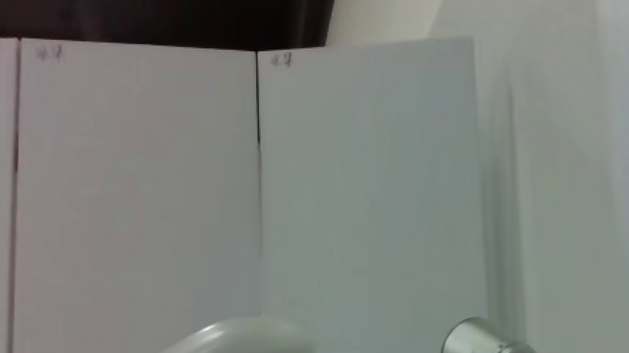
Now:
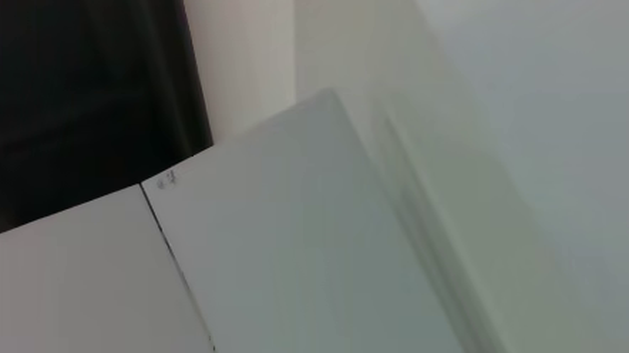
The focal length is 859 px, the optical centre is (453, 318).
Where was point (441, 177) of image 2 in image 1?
[542, 159]
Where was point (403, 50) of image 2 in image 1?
[560, 26]
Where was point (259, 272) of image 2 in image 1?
[332, 177]
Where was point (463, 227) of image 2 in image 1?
[542, 213]
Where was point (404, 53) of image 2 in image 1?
[560, 29]
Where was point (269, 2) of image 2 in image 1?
out of view
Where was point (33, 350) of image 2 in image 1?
[97, 160]
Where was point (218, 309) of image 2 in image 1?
[280, 195]
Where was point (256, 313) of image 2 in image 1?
[314, 214]
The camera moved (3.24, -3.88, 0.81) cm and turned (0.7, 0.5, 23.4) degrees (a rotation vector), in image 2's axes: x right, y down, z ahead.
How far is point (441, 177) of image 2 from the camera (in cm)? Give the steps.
Match in image 1: (542, 159)
Lens distortion: small
With the camera's turn undone = (542, 159) rotated by (-0.7, -0.5, -23.4) degrees = (466, 149)
Parallax in y = 149 − 177 = -28 px
Pixels from centre = 149 − 318 = -169 px
Depth = (focal length × move down − pixels from centre × move ahead) ÷ parallax = (859 × (-3.88) − (-169) × 0.81) ÷ (-28) = (-3332.92 − (-136.89)) ÷ (-28) = -3196.03 ÷ (-28) = 114.1 cm
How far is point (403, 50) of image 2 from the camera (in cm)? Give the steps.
Match in image 1: (560, 26)
Lens distortion: small
With the camera's turn undone = (560, 26) rotated by (-0.7, -0.5, -23.4) degrees = (430, 21)
Parallax in y = 21 − 50 = -29 px
Pixels from centre = 21 − 318 = -297 px
Depth = (focal length × move down − pixels from centre × move ahead) ÷ parallax = (859 × (-3.88) − (-297) × 0.81) ÷ (-29) = (-3332.92 − (-240.57)) ÷ (-29) = -3092.35 ÷ (-29) = 106.6 cm
